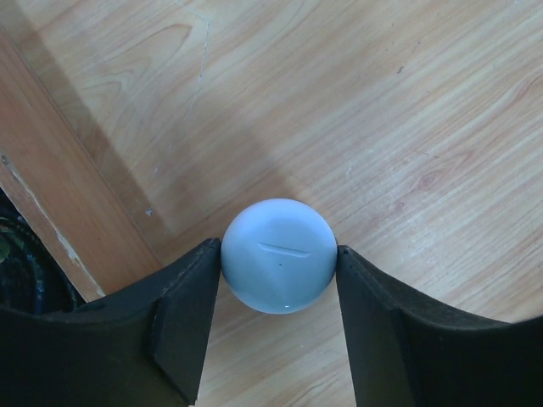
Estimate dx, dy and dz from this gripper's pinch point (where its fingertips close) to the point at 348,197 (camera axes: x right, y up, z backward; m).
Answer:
(0.033, 0.022, -0.001)

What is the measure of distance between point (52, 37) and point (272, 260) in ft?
0.425

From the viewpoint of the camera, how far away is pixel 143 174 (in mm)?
146

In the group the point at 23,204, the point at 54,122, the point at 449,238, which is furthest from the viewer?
the point at 449,238

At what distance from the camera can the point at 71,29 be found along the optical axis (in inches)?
5.34

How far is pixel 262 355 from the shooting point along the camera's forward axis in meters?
0.162

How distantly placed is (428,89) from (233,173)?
0.093 meters

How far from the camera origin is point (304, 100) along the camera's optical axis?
0.143m

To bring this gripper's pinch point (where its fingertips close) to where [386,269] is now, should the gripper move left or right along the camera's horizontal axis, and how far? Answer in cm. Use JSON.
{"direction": "right", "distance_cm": 5.3}

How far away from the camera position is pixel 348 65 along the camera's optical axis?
0.462ft

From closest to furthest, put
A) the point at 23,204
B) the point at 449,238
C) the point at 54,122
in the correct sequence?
the point at 23,204 < the point at 54,122 < the point at 449,238

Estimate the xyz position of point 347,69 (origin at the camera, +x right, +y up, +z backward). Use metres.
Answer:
(0.030, 0.059, -0.141)

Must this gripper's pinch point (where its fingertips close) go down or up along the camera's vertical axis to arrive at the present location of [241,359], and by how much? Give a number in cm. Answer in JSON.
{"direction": "down", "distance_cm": 5.7}

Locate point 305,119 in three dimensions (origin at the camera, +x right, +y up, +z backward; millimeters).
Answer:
(13, 38, -144)

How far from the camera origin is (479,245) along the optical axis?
15.6cm

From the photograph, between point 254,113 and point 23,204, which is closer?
point 23,204

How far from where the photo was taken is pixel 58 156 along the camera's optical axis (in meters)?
0.121

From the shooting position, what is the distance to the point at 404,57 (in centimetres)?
14.1

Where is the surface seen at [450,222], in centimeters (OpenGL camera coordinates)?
(8.1, -0.8, -15.4)

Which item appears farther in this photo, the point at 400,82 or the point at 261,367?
the point at 261,367

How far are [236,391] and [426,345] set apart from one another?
0.452 feet

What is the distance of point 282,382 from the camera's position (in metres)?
0.165

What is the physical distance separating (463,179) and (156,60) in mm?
145

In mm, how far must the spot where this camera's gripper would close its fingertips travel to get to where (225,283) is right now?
30

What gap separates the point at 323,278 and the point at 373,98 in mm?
80

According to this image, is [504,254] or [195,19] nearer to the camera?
[195,19]

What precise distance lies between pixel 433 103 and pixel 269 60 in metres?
0.074
